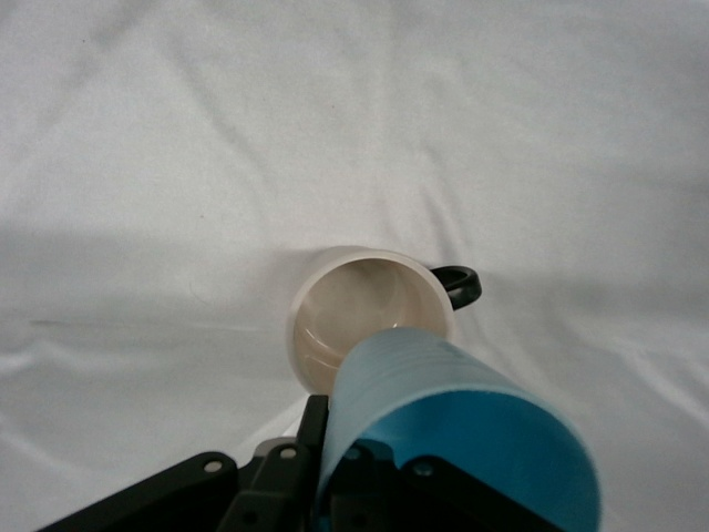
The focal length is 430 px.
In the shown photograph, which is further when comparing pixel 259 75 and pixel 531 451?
pixel 259 75

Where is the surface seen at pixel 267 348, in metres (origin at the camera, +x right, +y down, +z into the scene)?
(-0.067, 0.058, 0.320)

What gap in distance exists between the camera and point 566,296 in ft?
1.153

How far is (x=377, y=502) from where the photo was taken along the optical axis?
0.090 m

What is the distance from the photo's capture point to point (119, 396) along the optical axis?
0.308 metres

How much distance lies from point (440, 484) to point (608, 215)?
1.054ft

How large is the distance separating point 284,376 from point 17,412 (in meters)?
0.186

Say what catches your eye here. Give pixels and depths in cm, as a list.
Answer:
- cup [465, 427]: 17.9 cm

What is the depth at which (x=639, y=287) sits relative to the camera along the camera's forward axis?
361 mm

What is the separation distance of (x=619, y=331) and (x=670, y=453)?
0.436ft

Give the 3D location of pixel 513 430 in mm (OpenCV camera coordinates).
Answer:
(58, 59, 158)

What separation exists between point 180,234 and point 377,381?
218mm

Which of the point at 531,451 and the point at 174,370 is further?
the point at 174,370

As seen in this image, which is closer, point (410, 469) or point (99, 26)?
point (410, 469)

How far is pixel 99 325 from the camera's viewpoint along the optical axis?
0.982 ft

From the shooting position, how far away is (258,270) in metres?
0.311

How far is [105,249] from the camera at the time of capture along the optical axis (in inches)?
11.55

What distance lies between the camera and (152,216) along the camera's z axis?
295 millimetres
